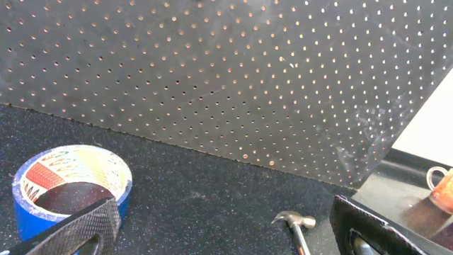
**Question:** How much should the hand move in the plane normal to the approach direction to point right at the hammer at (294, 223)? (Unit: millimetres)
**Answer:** right by 88 millimetres; down by 180 millimetres

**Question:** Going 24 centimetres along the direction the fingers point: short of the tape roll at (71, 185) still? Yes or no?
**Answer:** no

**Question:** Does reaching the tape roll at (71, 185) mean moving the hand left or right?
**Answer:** left

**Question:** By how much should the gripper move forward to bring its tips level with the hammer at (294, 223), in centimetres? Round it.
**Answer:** 14 centimetres

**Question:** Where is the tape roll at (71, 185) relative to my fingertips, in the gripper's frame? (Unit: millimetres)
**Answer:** left by 169 millimetres; down by 97 millimetres; forward by 114 millimetres

